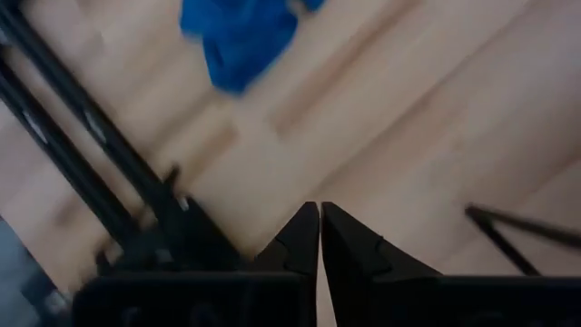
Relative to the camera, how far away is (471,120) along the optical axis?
296 mm

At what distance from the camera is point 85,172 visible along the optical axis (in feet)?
1.093

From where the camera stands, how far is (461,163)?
29.7 cm

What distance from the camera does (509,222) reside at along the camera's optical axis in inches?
11.48

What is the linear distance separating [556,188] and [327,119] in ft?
0.775

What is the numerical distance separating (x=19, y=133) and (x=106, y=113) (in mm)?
108

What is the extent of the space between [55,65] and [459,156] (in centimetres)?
46.0

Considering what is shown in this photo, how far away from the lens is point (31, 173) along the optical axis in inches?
13.53

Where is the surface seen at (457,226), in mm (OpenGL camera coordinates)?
(168, -62, -298)

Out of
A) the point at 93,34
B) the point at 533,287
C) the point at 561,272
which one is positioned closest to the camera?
the point at 533,287

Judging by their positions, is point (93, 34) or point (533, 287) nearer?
point (533, 287)

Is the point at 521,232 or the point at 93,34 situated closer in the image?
the point at 521,232

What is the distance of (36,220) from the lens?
34.5 centimetres

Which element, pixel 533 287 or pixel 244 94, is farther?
pixel 244 94

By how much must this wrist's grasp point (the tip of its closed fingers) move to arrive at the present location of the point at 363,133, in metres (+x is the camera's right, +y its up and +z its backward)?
(0.065, 0.053, -0.199)

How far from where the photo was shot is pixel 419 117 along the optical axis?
0.990 ft

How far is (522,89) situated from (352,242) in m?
0.321

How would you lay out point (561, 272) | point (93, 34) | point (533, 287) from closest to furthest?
point (533, 287) < point (561, 272) < point (93, 34)

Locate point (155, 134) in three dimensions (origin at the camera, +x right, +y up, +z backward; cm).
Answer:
(-15.7, 3.6, -33.6)

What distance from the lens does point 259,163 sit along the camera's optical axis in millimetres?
323

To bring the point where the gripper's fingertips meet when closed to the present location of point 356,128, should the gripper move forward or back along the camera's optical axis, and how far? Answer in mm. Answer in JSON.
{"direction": "forward", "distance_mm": 200}

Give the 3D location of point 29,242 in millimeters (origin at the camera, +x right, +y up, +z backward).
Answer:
(-315, -92, -349)

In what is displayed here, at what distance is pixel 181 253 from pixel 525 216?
1.151ft

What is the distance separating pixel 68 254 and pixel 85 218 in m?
0.050

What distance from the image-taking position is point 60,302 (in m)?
0.349

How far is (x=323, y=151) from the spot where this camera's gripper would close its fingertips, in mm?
209

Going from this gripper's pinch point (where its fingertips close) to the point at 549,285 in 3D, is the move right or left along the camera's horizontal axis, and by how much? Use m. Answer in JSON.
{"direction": "right", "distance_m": 0.021}
